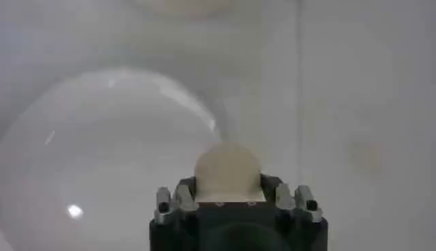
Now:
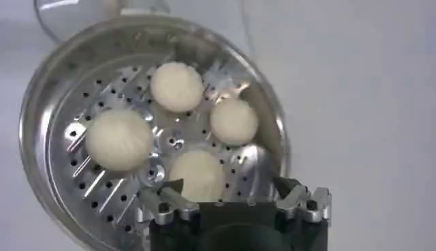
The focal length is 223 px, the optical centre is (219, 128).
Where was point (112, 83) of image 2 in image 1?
out of view
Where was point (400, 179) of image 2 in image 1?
out of view
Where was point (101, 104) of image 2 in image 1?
out of view
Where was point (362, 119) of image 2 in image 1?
out of view
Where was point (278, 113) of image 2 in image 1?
out of view
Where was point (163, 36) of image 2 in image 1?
out of view
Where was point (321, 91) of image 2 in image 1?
out of view
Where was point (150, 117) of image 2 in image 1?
out of view
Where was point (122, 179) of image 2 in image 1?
out of view
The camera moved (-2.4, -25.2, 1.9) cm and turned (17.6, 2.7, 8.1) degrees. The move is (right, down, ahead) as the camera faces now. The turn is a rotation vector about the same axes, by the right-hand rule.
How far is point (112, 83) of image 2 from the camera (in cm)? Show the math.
In image 1: out of view, so can't triangulate
Estimated depth ≈ 30.7 cm
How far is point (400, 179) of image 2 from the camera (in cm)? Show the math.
In image 1: out of view, so can't triangulate
Estimated depth ≈ 35.3 cm
